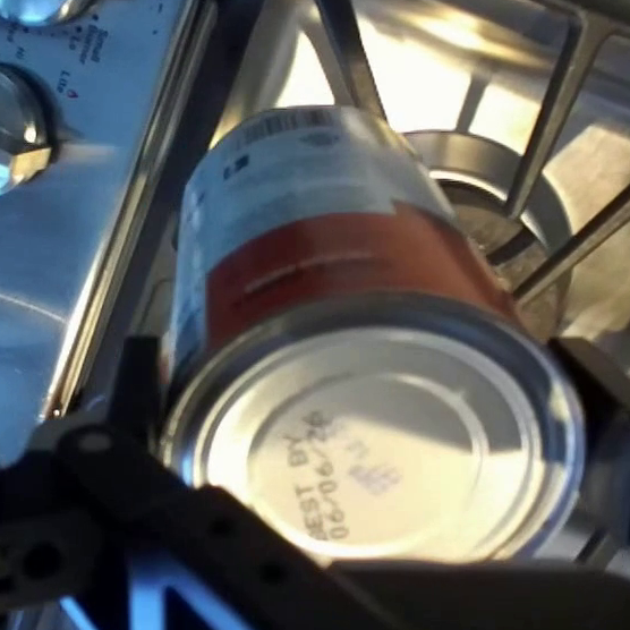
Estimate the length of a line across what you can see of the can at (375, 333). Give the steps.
Actual size ≈ 6.2 cm
Opposite edges: (169, 332), (528, 335)
Apparent size = √((528 - 169)² + (335 - 332)²) = 359 px
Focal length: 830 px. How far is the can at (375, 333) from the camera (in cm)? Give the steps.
Distance = focal length × actual size / apparent size = 830 × 6.2 / 359 = 14.3 cm
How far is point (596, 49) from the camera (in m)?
0.29
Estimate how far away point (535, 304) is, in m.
0.37
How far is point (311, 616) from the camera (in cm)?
7.8
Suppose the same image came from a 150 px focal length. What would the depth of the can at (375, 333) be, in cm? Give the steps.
Distance = focal length × actual size / apparent size = 150 × 6.2 / 359 = 2.6 cm
